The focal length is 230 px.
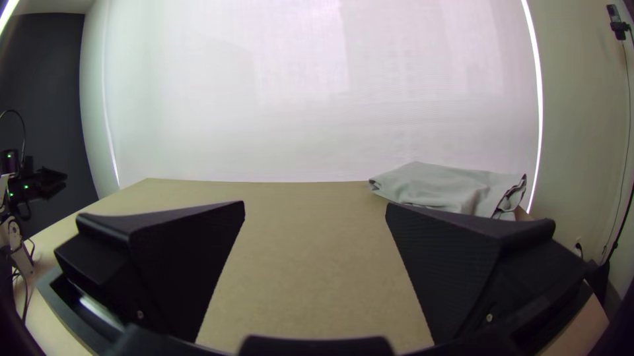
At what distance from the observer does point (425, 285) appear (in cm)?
6.7

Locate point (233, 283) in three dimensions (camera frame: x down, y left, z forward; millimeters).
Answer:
(171, 105, 240)

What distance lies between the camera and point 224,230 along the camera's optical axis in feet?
0.28

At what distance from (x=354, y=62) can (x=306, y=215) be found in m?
0.38

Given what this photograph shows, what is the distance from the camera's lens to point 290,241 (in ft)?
1.10

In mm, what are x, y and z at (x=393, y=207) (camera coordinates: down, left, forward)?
(26, -36, 98)

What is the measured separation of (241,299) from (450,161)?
56.1 centimetres

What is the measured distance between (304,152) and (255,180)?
17.9cm

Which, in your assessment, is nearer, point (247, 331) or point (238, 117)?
point (247, 331)

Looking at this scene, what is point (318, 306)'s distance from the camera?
20.1 cm

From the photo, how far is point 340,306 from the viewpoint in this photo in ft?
0.65

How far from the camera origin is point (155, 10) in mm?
640

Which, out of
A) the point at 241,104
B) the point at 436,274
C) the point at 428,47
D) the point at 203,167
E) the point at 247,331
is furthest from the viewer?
the point at 203,167

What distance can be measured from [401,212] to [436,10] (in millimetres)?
607

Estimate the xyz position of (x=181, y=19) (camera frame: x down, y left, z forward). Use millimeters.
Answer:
(-478, 487, 617)

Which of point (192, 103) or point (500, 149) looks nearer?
point (500, 149)

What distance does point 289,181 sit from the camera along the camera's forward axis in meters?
0.63

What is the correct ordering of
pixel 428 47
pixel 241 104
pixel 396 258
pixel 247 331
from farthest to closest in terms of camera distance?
pixel 241 104 > pixel 428 47 > pixel 396 258 > pixel 247 331

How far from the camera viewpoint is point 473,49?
45.2 cm

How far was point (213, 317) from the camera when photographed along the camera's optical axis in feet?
0.59

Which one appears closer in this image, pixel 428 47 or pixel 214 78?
pixel 428 47

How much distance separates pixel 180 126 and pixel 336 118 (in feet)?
1.78

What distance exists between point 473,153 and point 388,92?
0.29m
